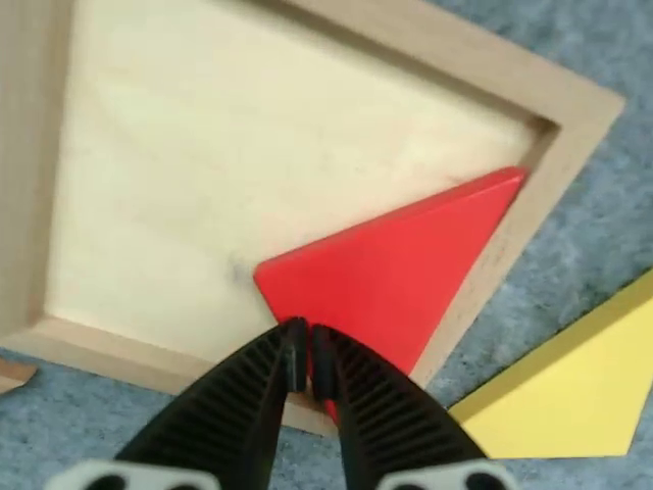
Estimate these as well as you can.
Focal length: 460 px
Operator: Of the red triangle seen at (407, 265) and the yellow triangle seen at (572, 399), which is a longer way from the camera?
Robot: yellow triangle
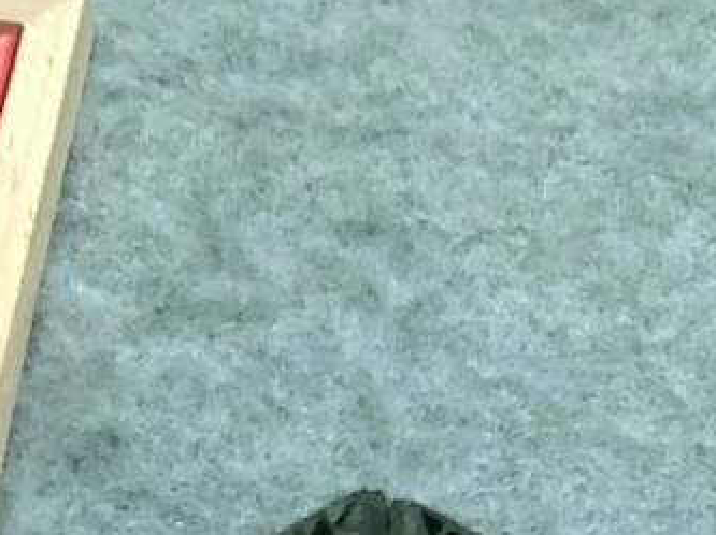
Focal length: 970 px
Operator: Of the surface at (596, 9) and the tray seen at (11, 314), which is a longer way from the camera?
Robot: surface at (596, 9)
